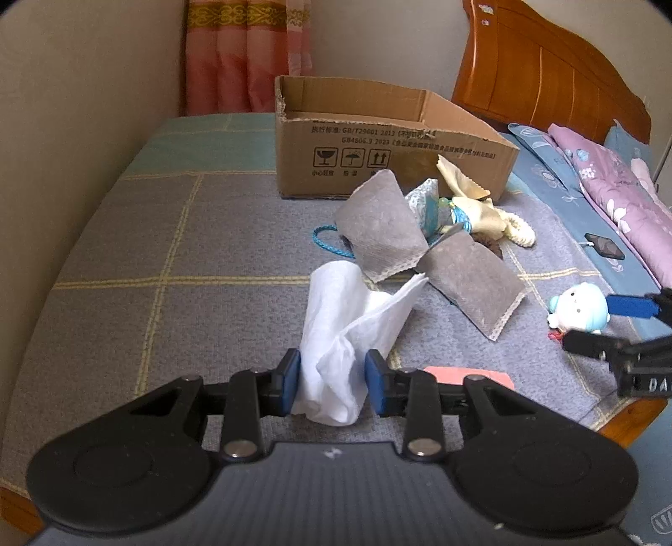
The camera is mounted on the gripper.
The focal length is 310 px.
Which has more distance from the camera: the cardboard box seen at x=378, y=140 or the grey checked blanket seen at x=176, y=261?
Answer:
That would be the cardboard box.
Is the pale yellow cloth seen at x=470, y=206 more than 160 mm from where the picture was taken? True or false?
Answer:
True
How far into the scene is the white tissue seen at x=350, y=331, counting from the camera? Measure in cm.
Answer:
Maybe 15 cm.
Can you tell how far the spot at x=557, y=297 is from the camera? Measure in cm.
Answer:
21 cm or so.
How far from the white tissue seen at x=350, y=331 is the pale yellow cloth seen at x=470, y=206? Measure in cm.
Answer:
Looks like 18 cm.
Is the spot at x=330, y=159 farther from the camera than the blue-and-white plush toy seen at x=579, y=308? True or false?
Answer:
True
